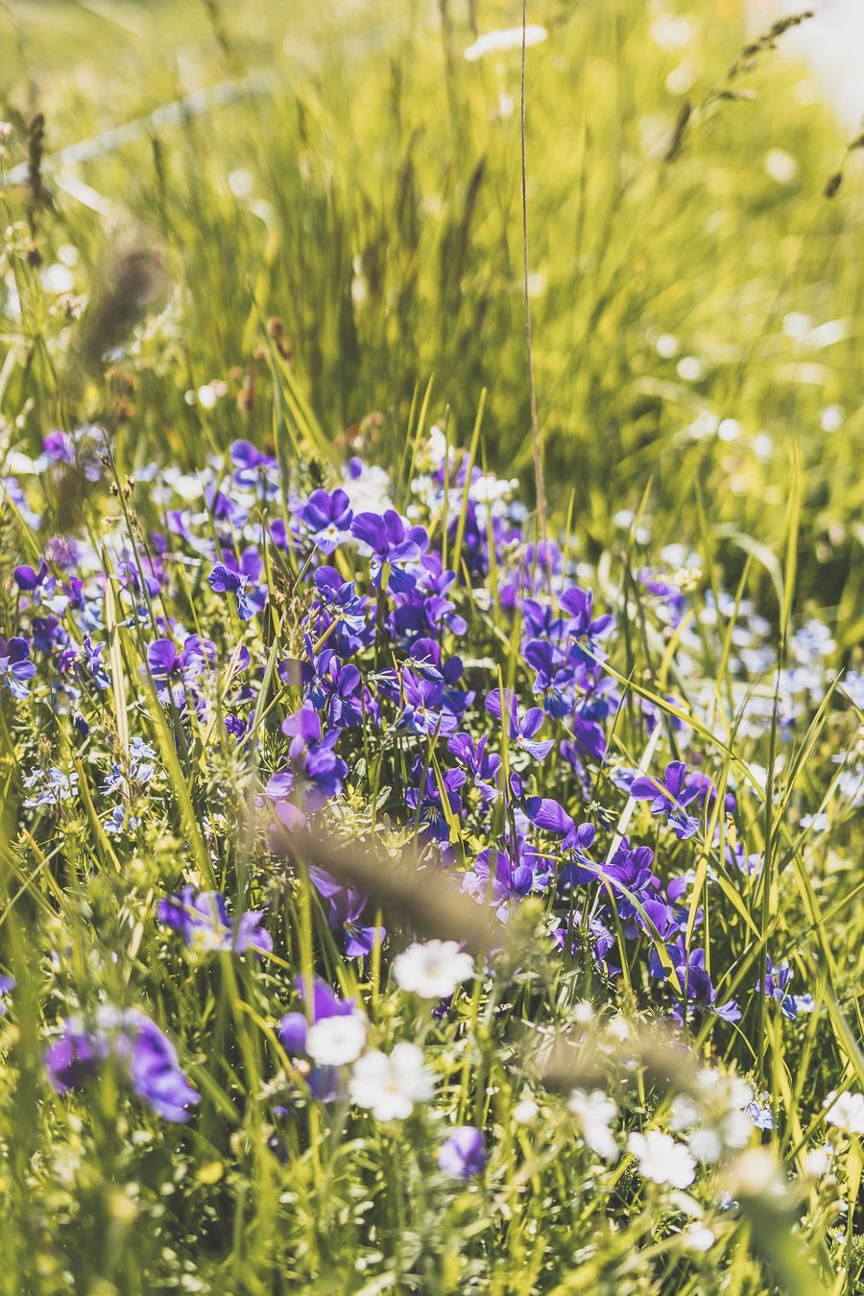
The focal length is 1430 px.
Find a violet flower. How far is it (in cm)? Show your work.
Pixel: (390, 548)
Edge pixels: (372, 514), (411, 588)
Size in pixels = √((411 - 372)² + (588 - 514)²) = 84 px
True size ≈ 2.7 cm
Distance = focal length × true size / size in pixels = 1430 × 2.7 / 84 = 46.0 cm
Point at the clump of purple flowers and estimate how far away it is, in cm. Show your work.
Pixel: (127, 1056)
Edge pixels: (60, 1036), (200, 1095)
Size in pixels = √((200 - 60)² + (1095 - 1036)²) = 152 px
True size ≈ 3.6 cm
Distance = focal length × true size / size in pixels = 1430 × 3.6 / 152 = 33.9 cm
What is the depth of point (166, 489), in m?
0.616
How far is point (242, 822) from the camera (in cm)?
40.3
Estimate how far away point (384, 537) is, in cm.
46.0
